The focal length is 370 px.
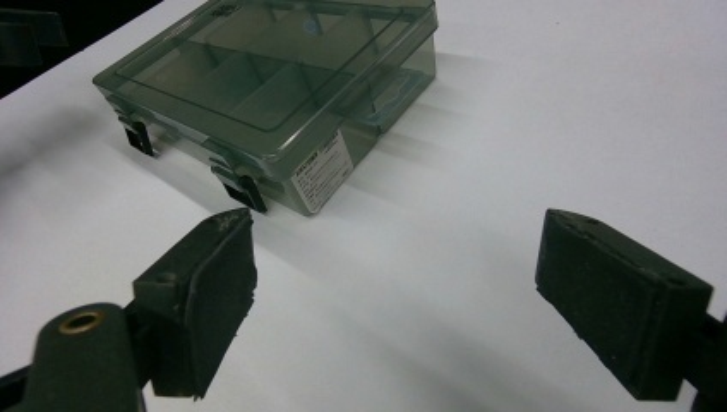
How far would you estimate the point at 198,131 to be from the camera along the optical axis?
7.17 inches

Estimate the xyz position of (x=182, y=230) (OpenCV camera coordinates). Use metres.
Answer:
(-0.099, 0.014, 0.206)

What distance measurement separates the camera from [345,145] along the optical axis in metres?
0.185

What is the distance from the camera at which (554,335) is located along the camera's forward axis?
12.8 centimetres

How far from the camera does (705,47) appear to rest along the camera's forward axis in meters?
0.193

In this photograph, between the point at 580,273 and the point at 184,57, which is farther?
the point at 184,57

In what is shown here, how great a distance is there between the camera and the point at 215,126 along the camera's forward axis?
178 millimetres

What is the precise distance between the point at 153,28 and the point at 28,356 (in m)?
0.381

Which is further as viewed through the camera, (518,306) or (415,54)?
(415,54)

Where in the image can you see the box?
(266,78)

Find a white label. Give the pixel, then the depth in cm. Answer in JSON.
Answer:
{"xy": [318, 181], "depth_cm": 17.8}

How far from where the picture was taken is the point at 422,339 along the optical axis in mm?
138

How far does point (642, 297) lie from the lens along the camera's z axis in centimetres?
6.5

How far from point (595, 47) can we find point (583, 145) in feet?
0.266

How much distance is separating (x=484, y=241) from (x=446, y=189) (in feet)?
0.108

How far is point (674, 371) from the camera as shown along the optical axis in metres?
0.065

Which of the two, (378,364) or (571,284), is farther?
(378,364)

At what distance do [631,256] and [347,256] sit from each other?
115 millimetres

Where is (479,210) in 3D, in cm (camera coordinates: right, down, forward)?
(5.3, 0.2, 16.7)
